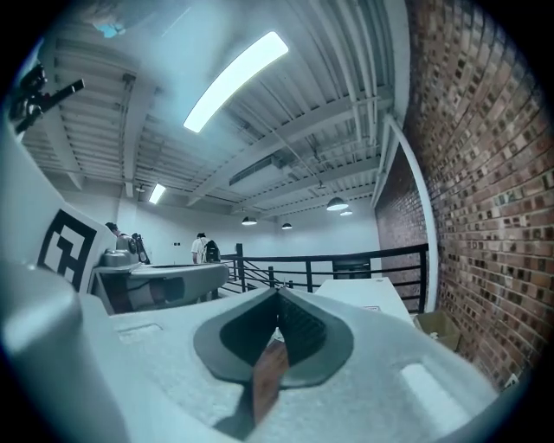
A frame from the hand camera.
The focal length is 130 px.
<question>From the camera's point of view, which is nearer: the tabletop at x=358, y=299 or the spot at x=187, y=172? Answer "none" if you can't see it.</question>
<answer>The tabletop at x=358, y=299</answer>
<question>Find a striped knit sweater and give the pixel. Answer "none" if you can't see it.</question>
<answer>none</answer>
